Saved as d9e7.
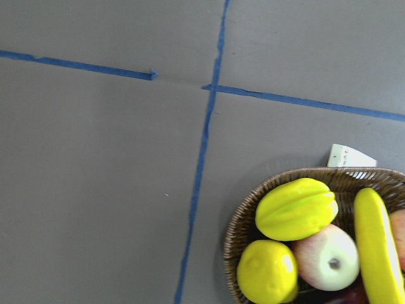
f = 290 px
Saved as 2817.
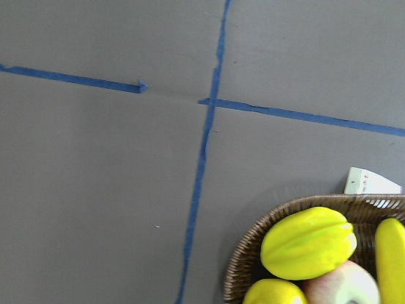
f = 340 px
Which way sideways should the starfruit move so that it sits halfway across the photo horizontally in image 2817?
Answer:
left
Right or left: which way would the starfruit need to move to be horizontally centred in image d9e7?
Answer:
left
